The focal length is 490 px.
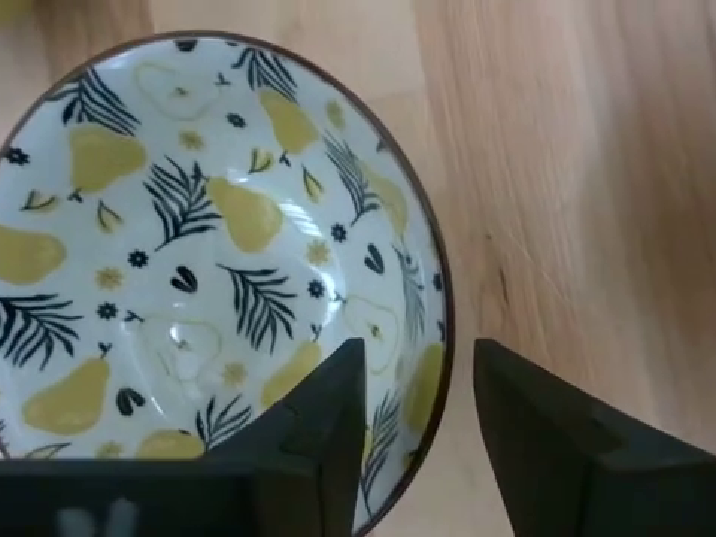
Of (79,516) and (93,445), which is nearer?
(79,516)

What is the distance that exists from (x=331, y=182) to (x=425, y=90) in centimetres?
4.6

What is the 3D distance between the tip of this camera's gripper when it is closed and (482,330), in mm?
40

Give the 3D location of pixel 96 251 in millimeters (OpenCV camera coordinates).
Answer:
(-73, -5, 138)

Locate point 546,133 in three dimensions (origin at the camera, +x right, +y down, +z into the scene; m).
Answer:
(0.054, -0.039, 0.136)

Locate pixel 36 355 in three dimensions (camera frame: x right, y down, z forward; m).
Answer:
(-0.085, 0.023, 0.129)

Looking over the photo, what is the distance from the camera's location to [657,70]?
0.129 meters

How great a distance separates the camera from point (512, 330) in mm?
140

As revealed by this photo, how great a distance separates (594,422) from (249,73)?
9.5cm

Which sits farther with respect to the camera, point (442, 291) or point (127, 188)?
point (127, 188)

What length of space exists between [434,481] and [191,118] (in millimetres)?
123

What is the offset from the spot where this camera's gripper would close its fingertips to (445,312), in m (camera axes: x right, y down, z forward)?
(0.003, -0.010, -0.012)

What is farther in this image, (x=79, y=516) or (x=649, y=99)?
(x=649, y=99)

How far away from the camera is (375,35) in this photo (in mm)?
149

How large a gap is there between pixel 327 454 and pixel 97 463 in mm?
32

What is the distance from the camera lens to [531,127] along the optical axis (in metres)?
0.137

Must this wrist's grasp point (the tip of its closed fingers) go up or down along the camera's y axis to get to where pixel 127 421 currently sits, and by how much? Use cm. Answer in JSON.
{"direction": "down", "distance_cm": 2.4}

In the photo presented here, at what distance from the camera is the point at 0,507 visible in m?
0.038

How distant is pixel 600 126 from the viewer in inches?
5.22

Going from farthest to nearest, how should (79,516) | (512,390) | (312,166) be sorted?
(312,166) > (512,390) > (79,516)

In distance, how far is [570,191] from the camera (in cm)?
13.5

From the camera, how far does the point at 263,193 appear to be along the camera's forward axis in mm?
137

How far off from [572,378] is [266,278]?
0.093 meters

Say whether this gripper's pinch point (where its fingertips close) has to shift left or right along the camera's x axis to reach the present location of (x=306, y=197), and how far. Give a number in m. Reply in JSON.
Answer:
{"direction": "left", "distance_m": 0.028}

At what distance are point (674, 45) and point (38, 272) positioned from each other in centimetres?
18.1

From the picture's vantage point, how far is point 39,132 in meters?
0.115

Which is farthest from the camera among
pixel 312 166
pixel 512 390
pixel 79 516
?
pixel 312 166
